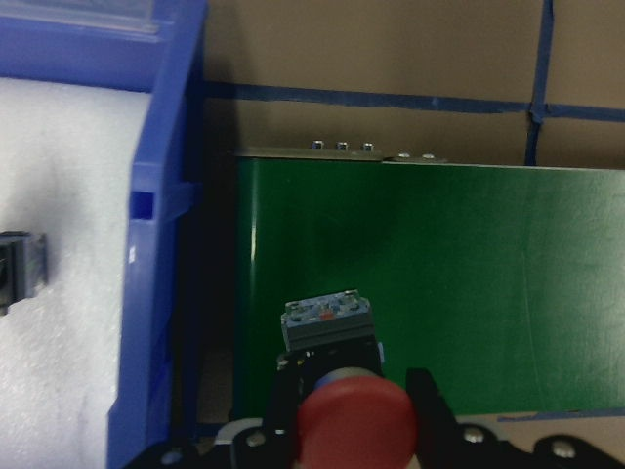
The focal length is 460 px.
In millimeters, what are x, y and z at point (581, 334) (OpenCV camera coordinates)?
(160, 62, 280)

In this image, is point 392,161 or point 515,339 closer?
point 392,161

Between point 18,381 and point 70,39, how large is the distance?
0.692 ft

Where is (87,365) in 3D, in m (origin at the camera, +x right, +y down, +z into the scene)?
(-0.149, 0.084, 0.291)

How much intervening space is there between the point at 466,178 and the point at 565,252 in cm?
7.8

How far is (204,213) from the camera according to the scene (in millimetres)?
313

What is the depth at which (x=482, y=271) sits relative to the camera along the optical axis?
0.266 meters

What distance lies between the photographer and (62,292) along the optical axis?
11.07 inches

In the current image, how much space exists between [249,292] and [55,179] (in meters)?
0.134

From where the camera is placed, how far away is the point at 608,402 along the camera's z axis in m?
0.289

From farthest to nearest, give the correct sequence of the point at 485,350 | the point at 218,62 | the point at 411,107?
the point at 411,107, the point at 218,62, the point at 485,350

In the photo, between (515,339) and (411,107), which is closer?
(515,339)

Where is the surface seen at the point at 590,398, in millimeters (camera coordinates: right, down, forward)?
(170, 104, 287)

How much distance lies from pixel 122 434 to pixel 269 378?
0.297 feet

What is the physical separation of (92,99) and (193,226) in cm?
9.9

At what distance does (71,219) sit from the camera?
0.273 meters

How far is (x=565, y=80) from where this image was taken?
1.089ft

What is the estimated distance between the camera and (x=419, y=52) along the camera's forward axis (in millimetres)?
315

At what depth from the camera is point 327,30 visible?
0.998ft

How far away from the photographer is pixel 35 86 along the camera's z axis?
0.854ft

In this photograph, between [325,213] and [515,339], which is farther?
[515,339]

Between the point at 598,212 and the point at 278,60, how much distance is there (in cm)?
22.1

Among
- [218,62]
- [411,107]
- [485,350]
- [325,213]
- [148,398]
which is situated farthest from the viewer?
[411,107]
